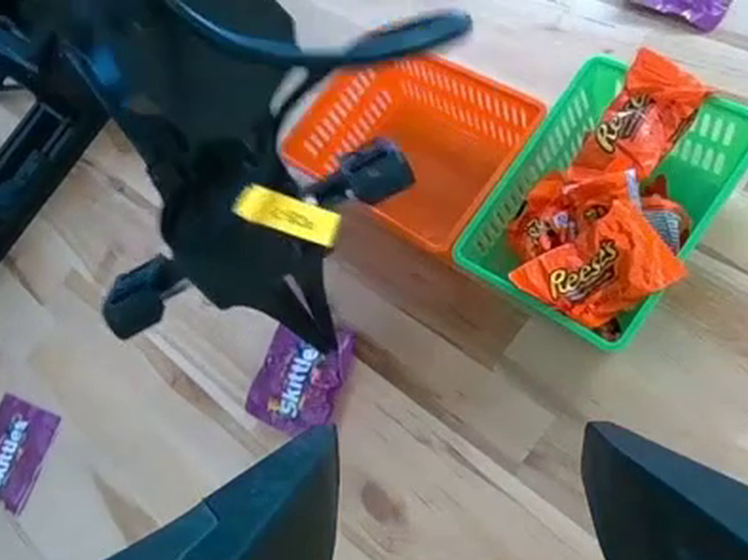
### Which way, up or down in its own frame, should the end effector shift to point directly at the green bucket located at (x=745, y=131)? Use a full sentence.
In the end effector's frame, the vertical direction toward the green bucket located at (x=745, y=131) is up.

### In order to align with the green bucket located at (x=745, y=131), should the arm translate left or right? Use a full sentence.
Measured against the claw, the green bucket located at (x=745, y=131) lies right.

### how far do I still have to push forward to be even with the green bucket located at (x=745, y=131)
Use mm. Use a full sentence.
The remaining forward travel before the fingers are even with the green bucket located at (x=745, y=131) is 260 millimeters.

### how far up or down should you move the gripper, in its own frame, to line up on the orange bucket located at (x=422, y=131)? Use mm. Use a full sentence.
The TCP, moving up or down in the gripper frame to center on the orange bucket located at (x=422, y=131), needs to go 43 millimeters up.

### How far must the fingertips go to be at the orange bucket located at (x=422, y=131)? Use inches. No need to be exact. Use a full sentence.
The distance separating the orange bucket located at (x=422, y=131) from the fingertips is 15 inches.

